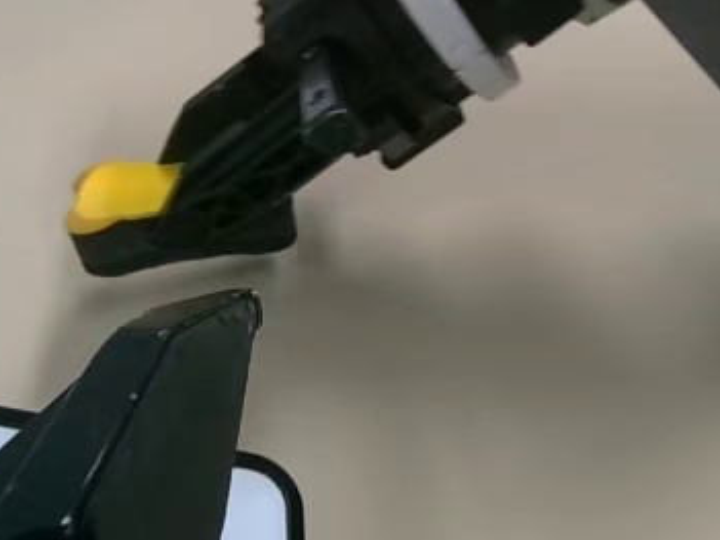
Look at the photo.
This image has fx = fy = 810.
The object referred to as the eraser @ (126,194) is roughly 3 cm long.
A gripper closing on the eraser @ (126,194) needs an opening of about 2 cm.
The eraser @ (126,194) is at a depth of 24 cm.
